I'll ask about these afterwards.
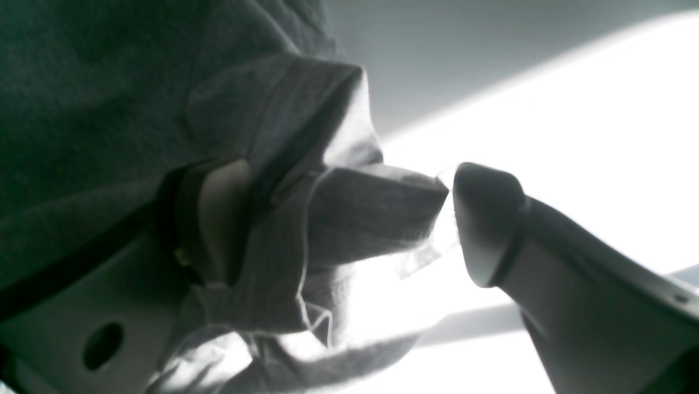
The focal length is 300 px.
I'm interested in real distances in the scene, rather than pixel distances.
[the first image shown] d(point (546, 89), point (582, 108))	3.0 cm
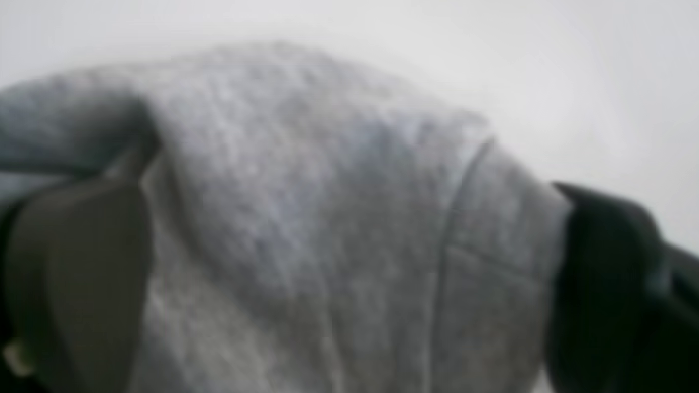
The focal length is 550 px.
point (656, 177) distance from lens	16.2 cm
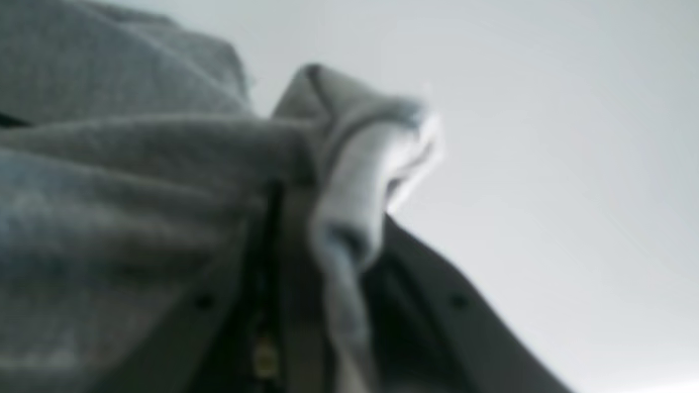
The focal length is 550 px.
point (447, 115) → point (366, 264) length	30.8 cm
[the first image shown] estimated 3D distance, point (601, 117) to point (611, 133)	1.4 cm
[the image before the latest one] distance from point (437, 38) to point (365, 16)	2.3 cm
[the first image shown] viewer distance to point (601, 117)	21.1 cm
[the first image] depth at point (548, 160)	21.0 cm
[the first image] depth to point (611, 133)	21.2 cm
